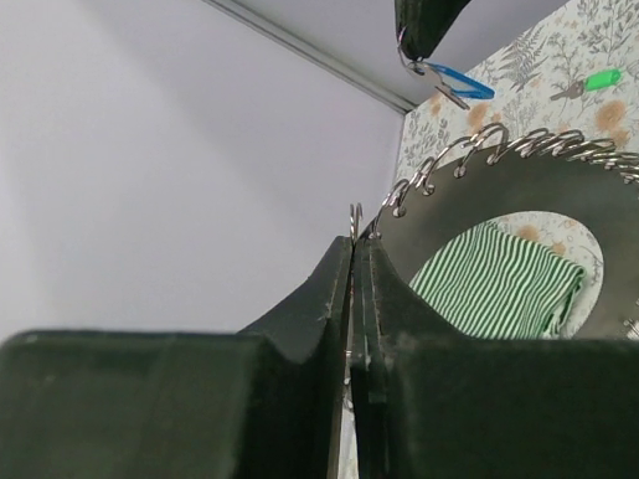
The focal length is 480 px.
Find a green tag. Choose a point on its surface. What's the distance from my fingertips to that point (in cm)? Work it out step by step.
Where the fingertips would meet: pixel (350, 247), depth: about 14.9 cm
Green tag: pixel (606, 78), depth: about 60.7 cm
Forward = object depth - fingertip depth = 60.7 - 14.9 = 45.8 cm
Right of the fingertips: about 31.2 cm
Down from the fingertips: about -15.6 cm
Distance = sqrt(forward^2 + right^2 + down^2) = sqrt(45.8^2 + 31.2^2 + (-15.6)^2) = 57.6 cm
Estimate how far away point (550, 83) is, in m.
0.693
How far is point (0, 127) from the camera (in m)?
0.656
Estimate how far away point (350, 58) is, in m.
1.005
